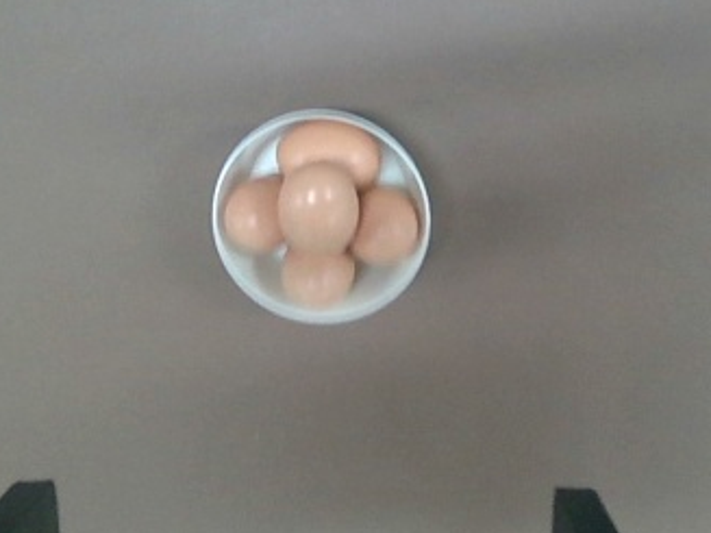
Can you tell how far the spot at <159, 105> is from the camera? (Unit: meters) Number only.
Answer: 0.491
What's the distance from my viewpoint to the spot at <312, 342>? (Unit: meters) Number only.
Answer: 0.538
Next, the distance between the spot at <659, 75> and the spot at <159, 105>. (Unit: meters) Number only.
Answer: 0.289
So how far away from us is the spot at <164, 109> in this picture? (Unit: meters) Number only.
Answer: 0.491
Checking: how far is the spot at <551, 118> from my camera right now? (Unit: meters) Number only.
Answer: 0.479
